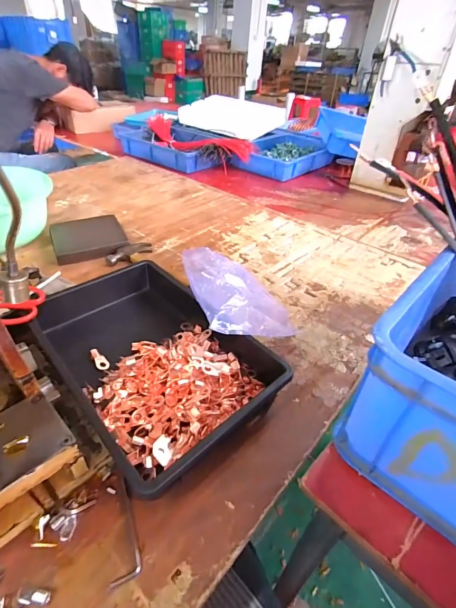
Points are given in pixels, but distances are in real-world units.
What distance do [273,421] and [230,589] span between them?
25.9 cm

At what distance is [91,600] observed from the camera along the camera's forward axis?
308mm

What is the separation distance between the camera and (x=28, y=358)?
1.417ft

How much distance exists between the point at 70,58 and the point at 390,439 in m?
1.994

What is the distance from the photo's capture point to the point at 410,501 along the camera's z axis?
1.267 feet

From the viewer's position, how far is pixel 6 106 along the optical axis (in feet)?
4.635

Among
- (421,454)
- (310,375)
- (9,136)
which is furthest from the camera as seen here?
(9,136)

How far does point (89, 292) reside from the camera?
0.591 m

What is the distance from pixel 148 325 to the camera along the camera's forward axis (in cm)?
59.7

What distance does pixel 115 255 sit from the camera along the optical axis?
73.1 cm

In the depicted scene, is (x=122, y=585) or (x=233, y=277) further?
(x=233, y=277)

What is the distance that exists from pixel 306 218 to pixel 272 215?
10.0cm

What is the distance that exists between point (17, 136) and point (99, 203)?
1029mm

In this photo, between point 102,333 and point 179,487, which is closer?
point 179,487

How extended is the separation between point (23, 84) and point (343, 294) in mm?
1627

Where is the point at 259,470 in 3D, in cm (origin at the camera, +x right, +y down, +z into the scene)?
(3.7, 20.3, 41.1)

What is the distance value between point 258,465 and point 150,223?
697mm

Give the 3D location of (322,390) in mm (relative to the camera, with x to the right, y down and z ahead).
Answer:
(140, 128, 506)

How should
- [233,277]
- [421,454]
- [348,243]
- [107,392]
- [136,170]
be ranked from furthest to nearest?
[136,170] > [348,243] > [233,277] > [107,392] > [421,454]

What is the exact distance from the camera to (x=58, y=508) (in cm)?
35.1

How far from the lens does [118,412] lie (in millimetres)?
439

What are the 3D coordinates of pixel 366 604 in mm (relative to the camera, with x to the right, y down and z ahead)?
(342, 743, 846)

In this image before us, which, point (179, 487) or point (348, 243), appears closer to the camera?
point (179, 487)
